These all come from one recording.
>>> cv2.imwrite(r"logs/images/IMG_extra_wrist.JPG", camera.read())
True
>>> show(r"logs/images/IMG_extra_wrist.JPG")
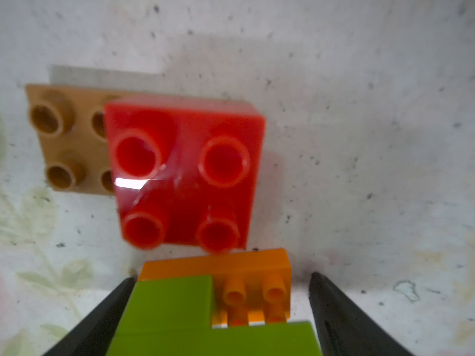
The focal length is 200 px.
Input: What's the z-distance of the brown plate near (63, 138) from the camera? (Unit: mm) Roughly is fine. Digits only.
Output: 55
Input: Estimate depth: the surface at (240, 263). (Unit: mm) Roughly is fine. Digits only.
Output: 83
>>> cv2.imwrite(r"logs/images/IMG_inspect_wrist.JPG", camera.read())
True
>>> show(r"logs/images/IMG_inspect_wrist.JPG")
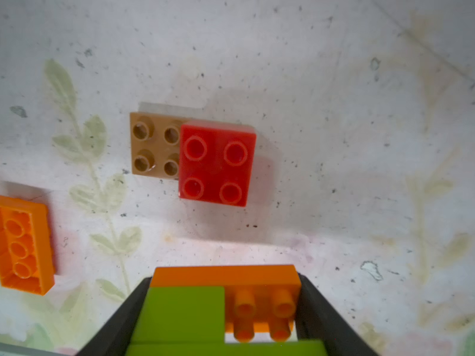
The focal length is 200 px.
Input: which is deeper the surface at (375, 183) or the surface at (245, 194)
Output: surface at (375, 183)
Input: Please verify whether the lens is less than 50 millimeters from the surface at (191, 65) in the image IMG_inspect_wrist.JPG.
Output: no
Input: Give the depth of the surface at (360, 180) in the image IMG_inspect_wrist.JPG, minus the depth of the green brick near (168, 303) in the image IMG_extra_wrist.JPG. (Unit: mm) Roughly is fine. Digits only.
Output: 49
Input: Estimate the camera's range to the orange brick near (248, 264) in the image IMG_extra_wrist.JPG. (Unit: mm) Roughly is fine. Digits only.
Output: 83
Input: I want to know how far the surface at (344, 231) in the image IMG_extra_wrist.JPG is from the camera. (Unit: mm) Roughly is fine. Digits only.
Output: 89
